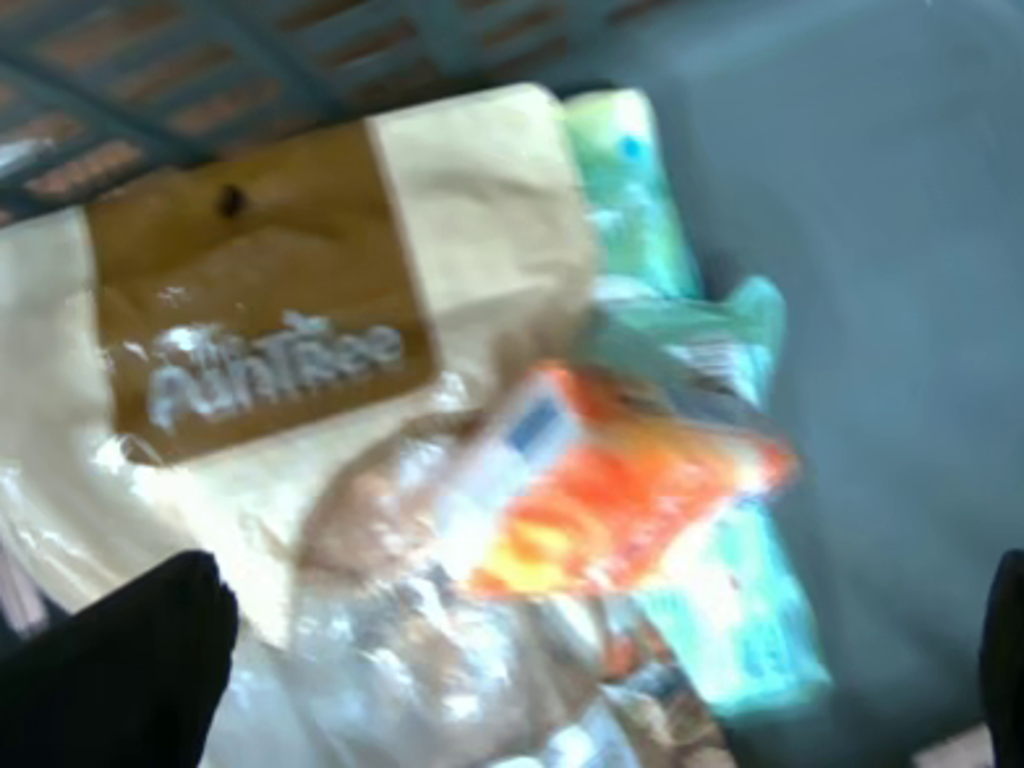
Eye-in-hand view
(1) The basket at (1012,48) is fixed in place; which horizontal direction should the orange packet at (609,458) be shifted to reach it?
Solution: right
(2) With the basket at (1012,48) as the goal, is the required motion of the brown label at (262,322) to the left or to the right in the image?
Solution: right
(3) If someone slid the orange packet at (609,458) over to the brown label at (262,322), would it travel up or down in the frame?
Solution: up
